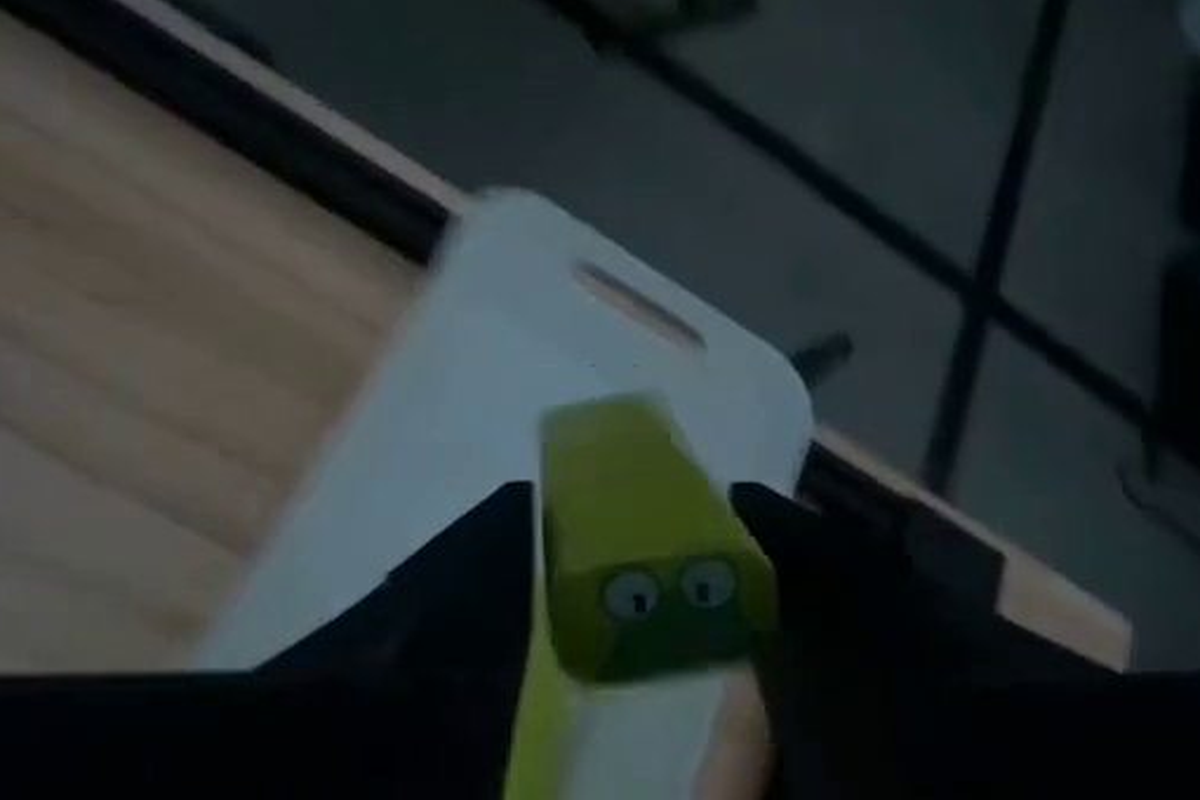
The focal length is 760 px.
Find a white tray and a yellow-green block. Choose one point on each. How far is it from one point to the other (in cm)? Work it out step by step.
White tray: pixel (509, 356), depth ≈ 26.8 cm
Yellow-green block: pixel (634, 551), depth ≈ 8.2 cm
Gap across the image ≈ 3.8 cm
Depth gap = 26.8 - 8.2 = 18.6 cm
Distance = sqrt(gap across the image^2 + depth gap^2) = sqrt(3.8^2 + 18.6^2) = 19.0 cm
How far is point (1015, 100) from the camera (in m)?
1.919
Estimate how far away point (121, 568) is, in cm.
25.5
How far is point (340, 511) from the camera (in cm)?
24.3
